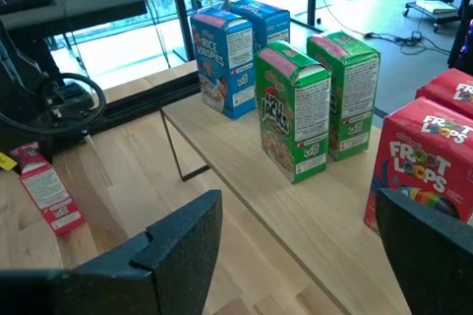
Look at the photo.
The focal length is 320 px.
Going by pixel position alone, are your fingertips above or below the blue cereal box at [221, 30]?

below

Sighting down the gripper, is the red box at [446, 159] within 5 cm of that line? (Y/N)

N

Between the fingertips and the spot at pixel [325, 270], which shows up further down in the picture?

the spot at pixel [325, 270]

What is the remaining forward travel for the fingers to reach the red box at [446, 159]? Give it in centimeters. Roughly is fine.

8 cm

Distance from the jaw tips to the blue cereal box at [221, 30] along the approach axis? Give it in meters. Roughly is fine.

0.28 m

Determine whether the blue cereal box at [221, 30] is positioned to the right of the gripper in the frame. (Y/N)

N

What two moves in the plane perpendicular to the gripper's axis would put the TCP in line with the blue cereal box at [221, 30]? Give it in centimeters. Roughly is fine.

7 cm to the left / 5 cm up

